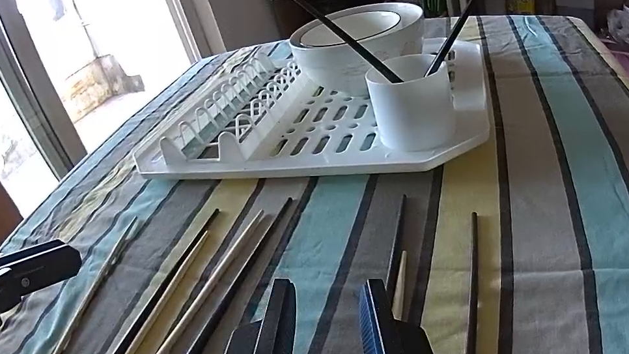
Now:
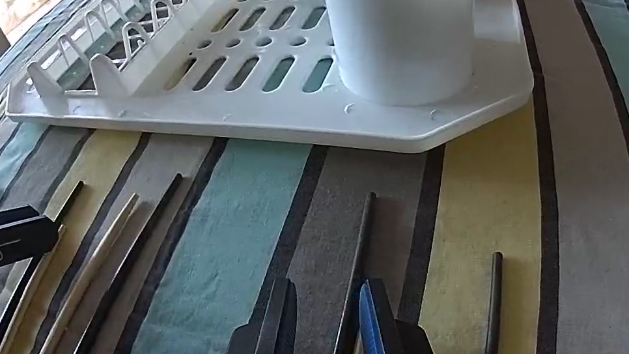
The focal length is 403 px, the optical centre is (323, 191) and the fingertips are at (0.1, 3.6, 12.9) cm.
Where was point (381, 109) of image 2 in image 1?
[405, 153]
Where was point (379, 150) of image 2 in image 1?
[405, 171]
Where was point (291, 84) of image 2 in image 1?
[352, 148]
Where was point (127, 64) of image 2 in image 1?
[240, 141]
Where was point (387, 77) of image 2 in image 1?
[406, 136]
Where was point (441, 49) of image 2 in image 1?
[435, 118]
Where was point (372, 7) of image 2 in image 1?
[395, 98]
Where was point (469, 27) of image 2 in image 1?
[450, 104]
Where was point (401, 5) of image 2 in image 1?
[410, 96]
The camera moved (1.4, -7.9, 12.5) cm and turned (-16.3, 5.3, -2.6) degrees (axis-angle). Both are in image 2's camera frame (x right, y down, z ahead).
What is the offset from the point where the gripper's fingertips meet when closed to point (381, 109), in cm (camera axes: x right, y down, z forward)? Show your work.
In image 1: (405, 153)
Lens distortion: small
With the camera's turn undone = (405, 153) rotated by (16.3, -5.3, 2.6) degrees = (375, 36)
Parallax in y = 36 - 109 = -73 px
Pixels from centre = 36 - 191 = -155 px
Depth = (focal length * move down - pixels from centre * move ahead) / parallax = (403 * (-7.9) - (-155) * 12.5) / (-73) = (-3183.7 - (-1937.5)) / (-73) = -1246.2 / (-73) = 17.1 cm
Right of the camera: about 2.5 cm
Down from the camera: about -3.6 cm
From the fingertips = (right, down, depth) - fingertips = (2.5, -3.6, 17.1) - (0.1, 3.6, 12.9) = (2.4, -7.2, 4.2) cm
Between the fingers? no
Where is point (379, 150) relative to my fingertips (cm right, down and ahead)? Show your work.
In image 1: (405, 171)
Lens distortion: small
With the camera's turn undone = (405, 171) rotated by (16.3, -5.3, 2.6) degrees = (374, 55)
Parallax in y = 55 - 150 = -95 px
Pixels from centre = 55 - 191 = -136 px
Depth = (focal length * move down - pixels from centre * move ahead) / parallax = (403 * (-7.9) - (-136) * 12.5) / (-95) = (-3183.7 - (-1700)) / (-95) = -1483.7 / (-95) = 15.6 cm
Right of the camera = (x - centre x) * depth / focal length = (379 - 323) * 15.6 / 403 = 2.2 cm
Down from the camera = (y - centre y) * depth / focal length = (150 - 191) * 15.6 / 403 = -1.6 cm
From the fingertips = (right, down, depth) - fingertips = (2.2, -1.6, 15.6) - (0.1, 3.6, 12.9) = (2.1, -5.2, 2.7) cm
Between the fingers? no
